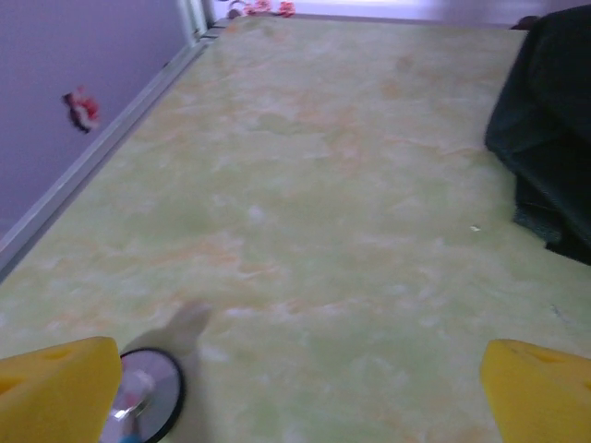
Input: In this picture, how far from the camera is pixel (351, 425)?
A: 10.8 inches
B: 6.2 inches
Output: B
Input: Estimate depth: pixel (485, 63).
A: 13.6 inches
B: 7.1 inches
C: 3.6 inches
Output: A
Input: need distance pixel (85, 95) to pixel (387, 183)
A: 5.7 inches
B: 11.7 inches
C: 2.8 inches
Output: B
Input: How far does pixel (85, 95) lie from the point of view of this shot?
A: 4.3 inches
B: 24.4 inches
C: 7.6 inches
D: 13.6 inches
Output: D
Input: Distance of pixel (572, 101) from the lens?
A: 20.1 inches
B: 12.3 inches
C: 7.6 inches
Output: C
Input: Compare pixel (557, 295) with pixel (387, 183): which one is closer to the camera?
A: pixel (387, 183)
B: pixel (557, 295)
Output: B
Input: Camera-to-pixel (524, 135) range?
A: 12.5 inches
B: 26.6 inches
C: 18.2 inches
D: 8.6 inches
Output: D
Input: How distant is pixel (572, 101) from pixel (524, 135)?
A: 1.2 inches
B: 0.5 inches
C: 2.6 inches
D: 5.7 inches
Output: A
